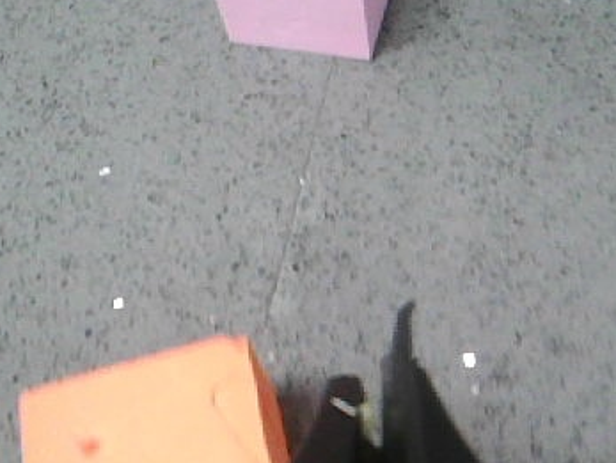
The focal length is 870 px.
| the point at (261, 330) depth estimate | 0.31 m |
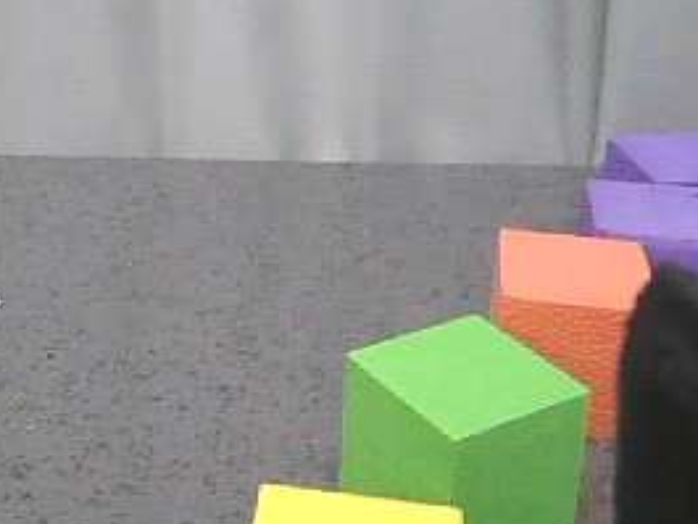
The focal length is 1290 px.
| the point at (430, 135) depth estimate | 0.78 m |
